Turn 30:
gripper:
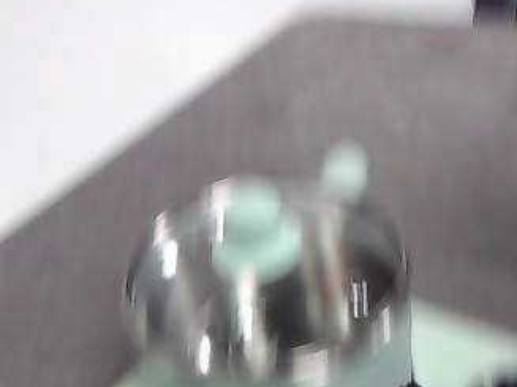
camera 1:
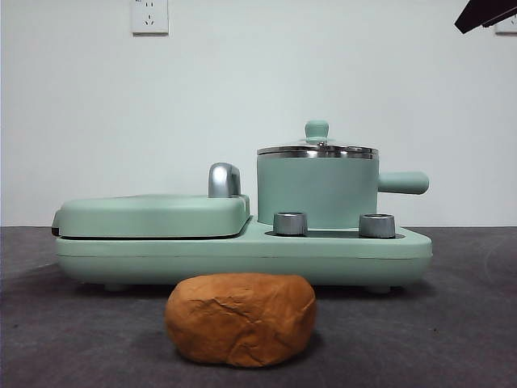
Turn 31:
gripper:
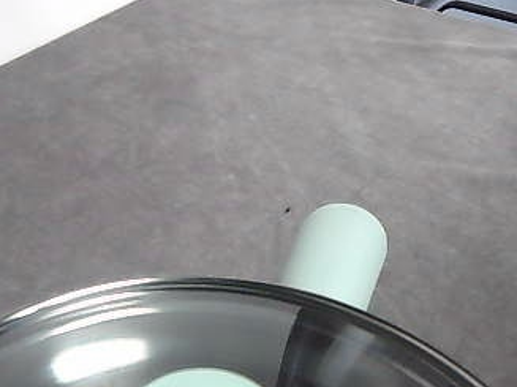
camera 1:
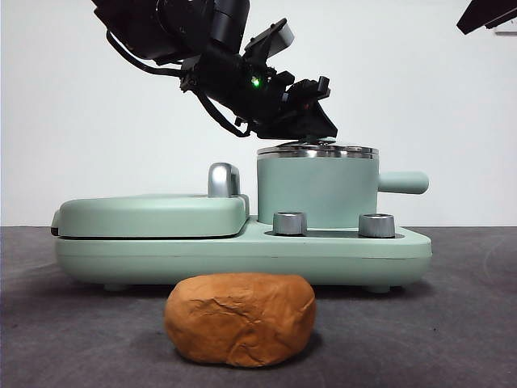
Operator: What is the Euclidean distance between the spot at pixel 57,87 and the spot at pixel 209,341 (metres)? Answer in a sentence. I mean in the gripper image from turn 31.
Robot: Going straight from the spot at pixel 57,87 to the spot at pixel 209,341 covers 0.453 m.
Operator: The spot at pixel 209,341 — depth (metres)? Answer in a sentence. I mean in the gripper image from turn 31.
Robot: The estimated depth of the spot at pixel 209,341 from the camera is 0.158 m.
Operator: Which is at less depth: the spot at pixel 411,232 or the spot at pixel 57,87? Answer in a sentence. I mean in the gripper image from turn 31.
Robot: Of the spot at pixel 411,232 and the spot at pixel 57,87, the shallower in depth is the spot at pixel 411,232.
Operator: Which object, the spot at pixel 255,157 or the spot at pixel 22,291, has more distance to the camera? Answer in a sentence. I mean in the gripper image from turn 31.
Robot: Ranking the spot at pixel 255,157 and the spot at pixel 22,291 by depth, the farther comes out as the spot at pixel 255,157.
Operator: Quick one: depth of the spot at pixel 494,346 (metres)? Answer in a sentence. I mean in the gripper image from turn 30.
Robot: Along the camera's viewing axis, the spot at pixel 494,346 is 0.426 m out.
